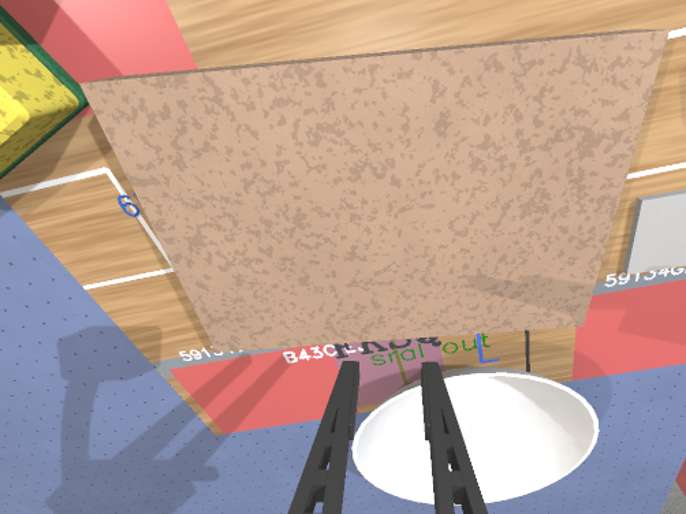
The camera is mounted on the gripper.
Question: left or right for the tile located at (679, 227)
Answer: right

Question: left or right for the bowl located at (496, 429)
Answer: right

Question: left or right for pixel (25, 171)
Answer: left

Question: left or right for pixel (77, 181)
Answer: left

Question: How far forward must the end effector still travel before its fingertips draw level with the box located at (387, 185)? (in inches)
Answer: 2.4 inches

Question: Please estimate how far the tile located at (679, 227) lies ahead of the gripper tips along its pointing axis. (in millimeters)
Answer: 83 millimeters

